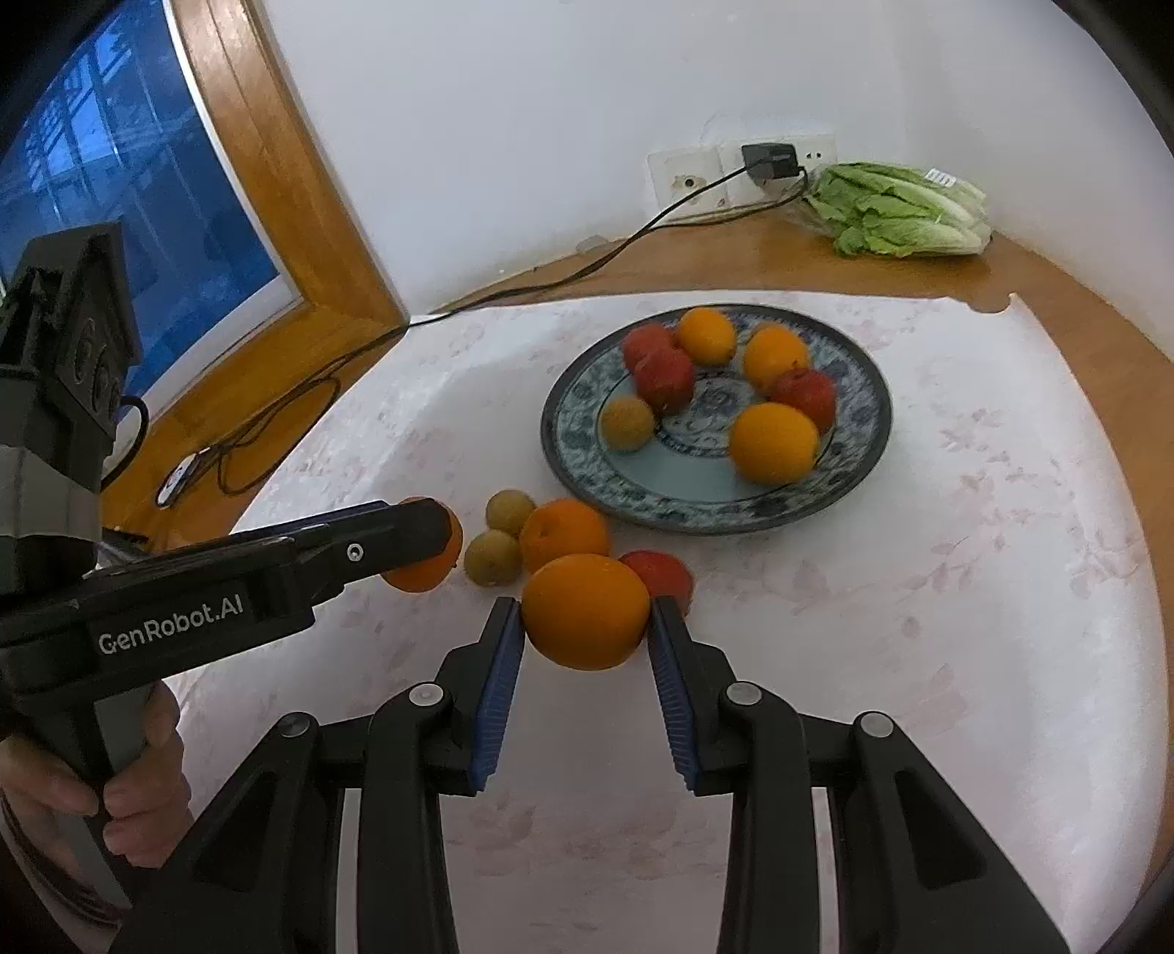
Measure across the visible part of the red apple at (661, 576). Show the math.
True span ≈ 2.7 cm
Endpoints: (623, 555), (692, 593)
Span in pixels = √((692 − 623)² + (593 − 555)²) = 79 px
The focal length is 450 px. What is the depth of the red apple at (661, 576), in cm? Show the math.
Distance from the camera = focal length × true span / span in pixels = 450 × 2.7 / 79 = 15.4 cm
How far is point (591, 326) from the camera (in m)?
0.332
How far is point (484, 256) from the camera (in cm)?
46.4
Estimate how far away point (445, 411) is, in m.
0.304
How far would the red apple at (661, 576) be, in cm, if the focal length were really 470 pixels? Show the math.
Distance from the camera = focal length × true span / span in pixels = 470 × 2.7 / 79 = 16.1 cm
